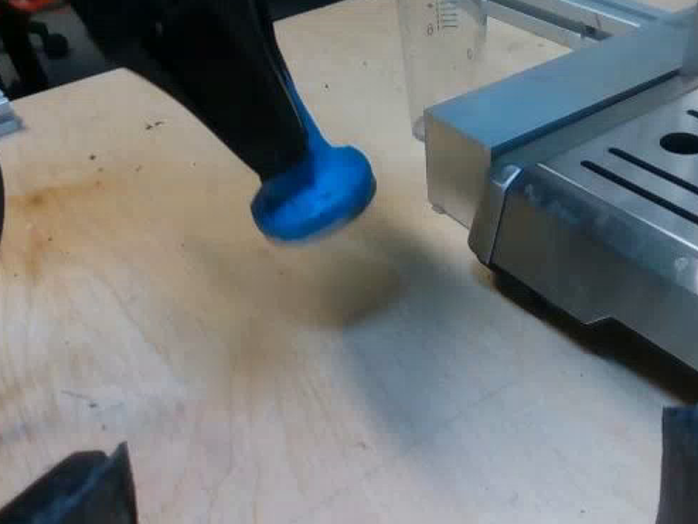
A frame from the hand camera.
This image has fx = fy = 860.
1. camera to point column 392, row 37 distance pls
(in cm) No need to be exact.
Approximately 63 centimeters
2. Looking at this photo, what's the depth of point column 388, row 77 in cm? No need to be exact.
Approximately 57 centimeters
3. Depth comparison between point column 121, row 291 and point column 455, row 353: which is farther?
Point column 121, row 291
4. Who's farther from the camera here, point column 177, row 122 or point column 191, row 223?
Point column 177, row 122
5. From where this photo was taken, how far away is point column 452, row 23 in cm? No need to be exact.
Approximately 46 centimeters
